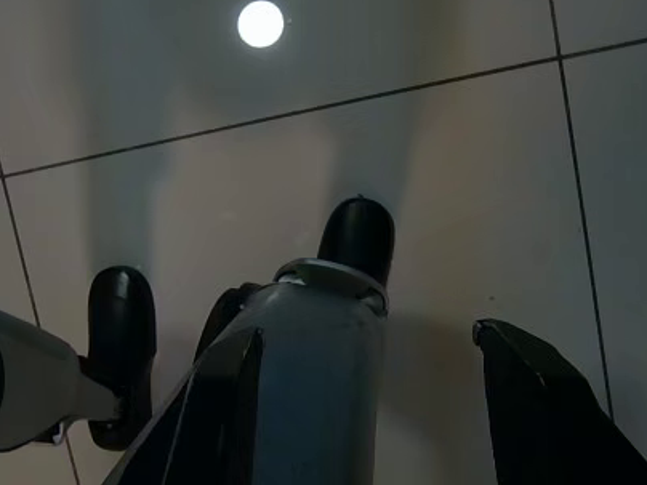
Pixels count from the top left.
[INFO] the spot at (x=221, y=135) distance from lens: 62 cm
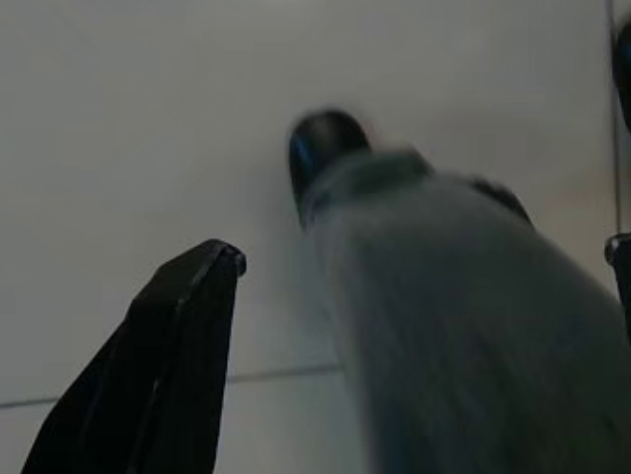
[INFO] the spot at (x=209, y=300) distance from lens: 10 cm
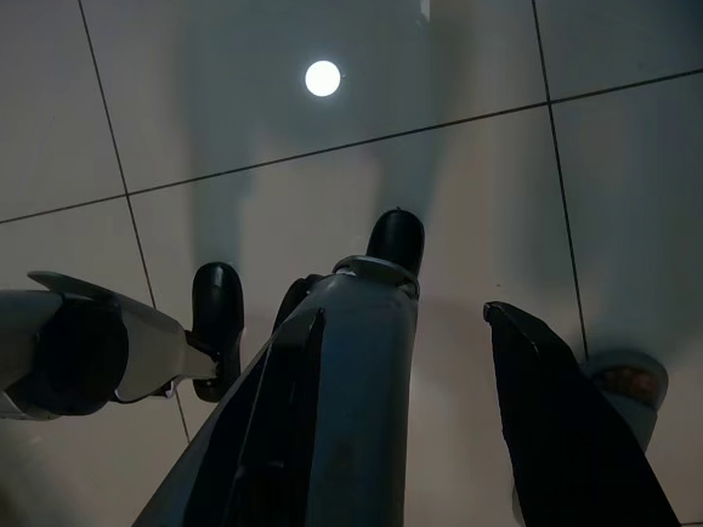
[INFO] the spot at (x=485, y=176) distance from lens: 58 cm
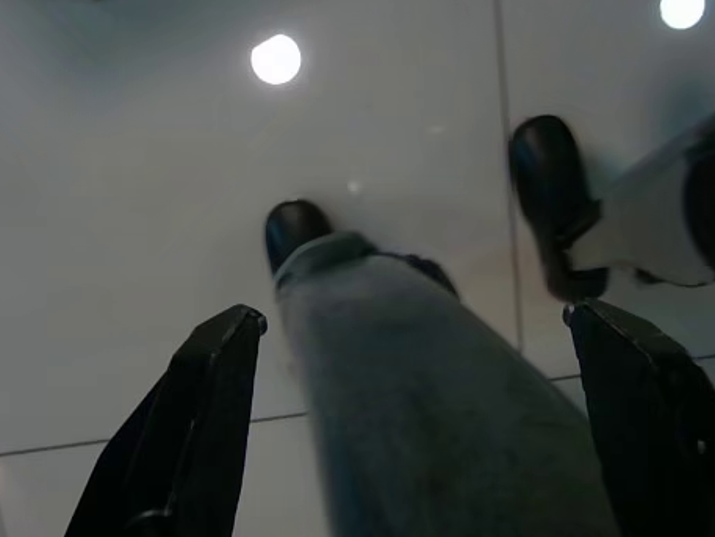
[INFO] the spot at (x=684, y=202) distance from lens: 35 cm
